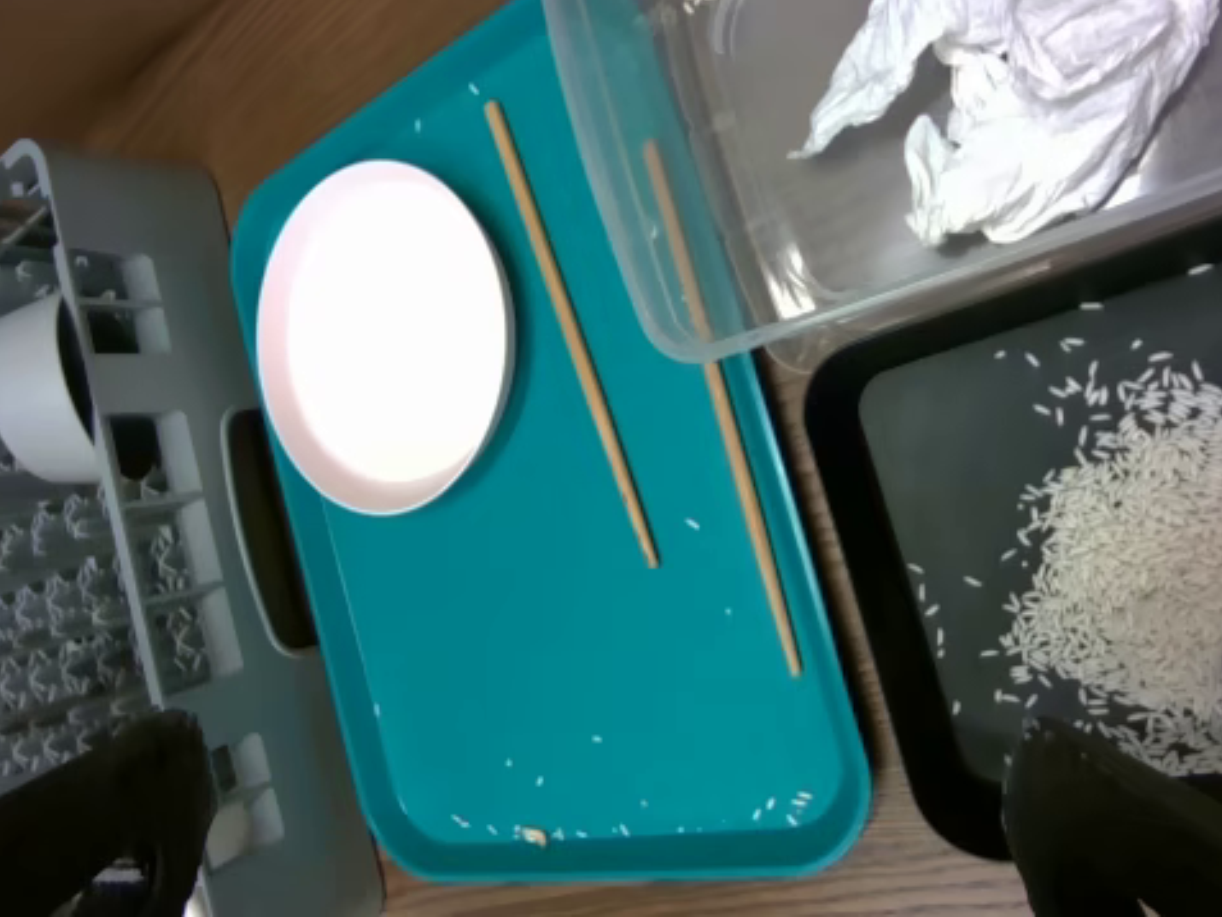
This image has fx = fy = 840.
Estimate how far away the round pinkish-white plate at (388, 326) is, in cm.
44.5
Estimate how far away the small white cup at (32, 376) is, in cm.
45.8
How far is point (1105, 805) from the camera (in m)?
0.076
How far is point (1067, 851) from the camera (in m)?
0.083
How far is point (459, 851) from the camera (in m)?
0.460
